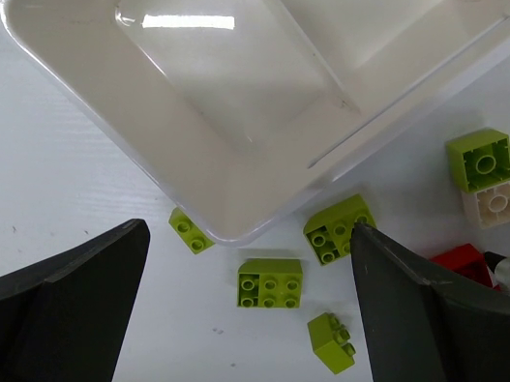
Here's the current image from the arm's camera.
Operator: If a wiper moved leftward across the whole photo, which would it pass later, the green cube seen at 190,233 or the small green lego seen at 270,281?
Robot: the green cube
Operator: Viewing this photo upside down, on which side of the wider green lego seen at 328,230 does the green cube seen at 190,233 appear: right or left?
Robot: right
